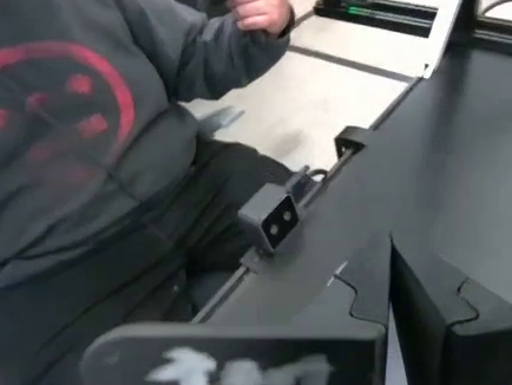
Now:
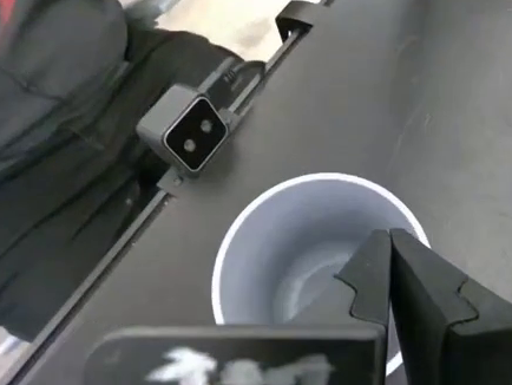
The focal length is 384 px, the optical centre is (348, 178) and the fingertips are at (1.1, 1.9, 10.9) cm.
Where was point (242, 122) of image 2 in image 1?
[309, 215]
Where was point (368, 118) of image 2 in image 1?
[410, 217]
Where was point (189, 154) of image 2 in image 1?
[272, 236]
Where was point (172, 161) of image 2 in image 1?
[258, 241]
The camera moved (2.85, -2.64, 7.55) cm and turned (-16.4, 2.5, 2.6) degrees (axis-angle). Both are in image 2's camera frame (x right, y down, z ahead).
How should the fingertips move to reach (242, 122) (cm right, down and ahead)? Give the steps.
Same point in image 1: (309, 215)
Lens distortion: small
With the camera's turn undone = (309, 215) rotated by (16.4, -2.5, -2.6) degrees = (290, 106)
Shift in x = 290 - 242 = 48 px
Pixels from centre = 290 - 348 = -58 px
Depth = (focal length * move right - pixels from centre * move ahead) / shift = (384 * 2.85 - (-58) * 7.55) / 48 = (1094.4 - (-437.9)) / 48 = 1532.3 / 48 = 31.9 cm
Right of the camera = (x - centre x) * depth / focal length = (242 - 348) * 31.9 / 384 = -8.8 cm
Down from the camera = (y - centre y) * depth / focal length = (122 - 178) * 31.9 / 384 = -4.7 cm
Offset = (right, down, depth) - fingertips = (-8.8, -4.7, 31.9) - (1.1, 1.9, 10.9) = (-9.9, -6.6, 21.0) cm
Between the fingers? no
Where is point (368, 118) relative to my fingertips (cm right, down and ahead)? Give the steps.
Same point in image 1: (410, 217)
Lens distortion: small
With the camera's turn undone = (410, 217) rotated by (16.4, -2.5, -2.6) degrees = (393, 104)
Shift in x = 393 - 368 = 25 px
Pixels from centre = 393 - 348 = 45 px
Depth = (focal length * move right - pixels from centre * move ahead) / shift = (384 * 2.85 - 45 * 7.55) / 25 = (1094.4 - 339.75) / 25 = 754.65 / 25 = 30.2 cm
Right of the camera = (x - centre x) * depth / focal length = (368 - 348) * 30.2 / 384 = 1.6 cm
Down from the camera = (y - centre y) * depth / focal length = (118 - 178) * 30.2 / 384 = -4.7 cm
Offset = (right, down, depth) - fingertips = (1.6, -4.7, 30.2) - (1.1, 1.9, 10.9) = (0.5, -6.6, 19.3) cm
Between the fingers? no
